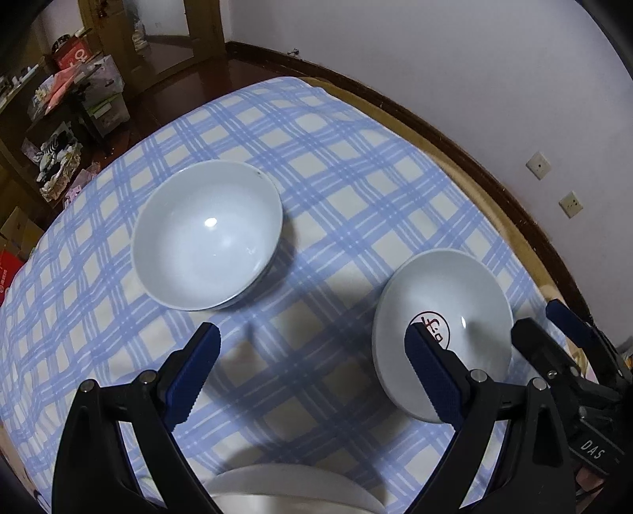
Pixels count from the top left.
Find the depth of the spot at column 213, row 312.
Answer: About 17.1cm
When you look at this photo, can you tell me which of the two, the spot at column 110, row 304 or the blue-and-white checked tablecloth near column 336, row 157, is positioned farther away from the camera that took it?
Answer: The blue-and-white checked tablecloth near column 336, row 157
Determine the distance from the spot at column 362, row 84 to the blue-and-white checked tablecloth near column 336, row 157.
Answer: About 101.9cm
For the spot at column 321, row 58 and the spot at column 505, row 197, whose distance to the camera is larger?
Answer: The spot at column 321, row 58
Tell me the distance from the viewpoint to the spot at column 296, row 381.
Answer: About 15.6cm
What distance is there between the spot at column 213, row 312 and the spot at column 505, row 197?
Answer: About 108.1cm
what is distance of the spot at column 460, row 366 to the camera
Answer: About 7.1cm
